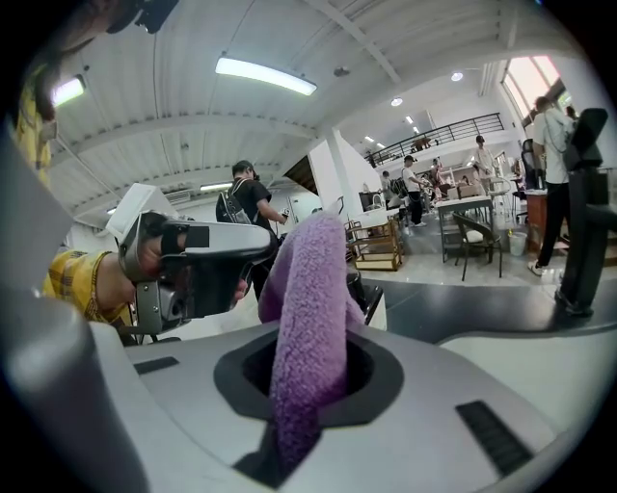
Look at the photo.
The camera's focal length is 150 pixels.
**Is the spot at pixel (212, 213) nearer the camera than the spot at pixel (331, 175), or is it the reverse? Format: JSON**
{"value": "spot at pixel (331, 175)"}

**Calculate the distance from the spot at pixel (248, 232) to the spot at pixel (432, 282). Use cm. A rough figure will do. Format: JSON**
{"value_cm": 185}

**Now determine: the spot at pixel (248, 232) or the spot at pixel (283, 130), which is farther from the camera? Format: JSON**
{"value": "spot at pixel (283, 130)"}

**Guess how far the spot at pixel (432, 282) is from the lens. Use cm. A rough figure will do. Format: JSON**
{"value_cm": 130}

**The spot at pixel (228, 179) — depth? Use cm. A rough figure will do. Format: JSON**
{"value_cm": 349}

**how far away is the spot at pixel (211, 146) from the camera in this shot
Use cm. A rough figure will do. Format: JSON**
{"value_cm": 215}

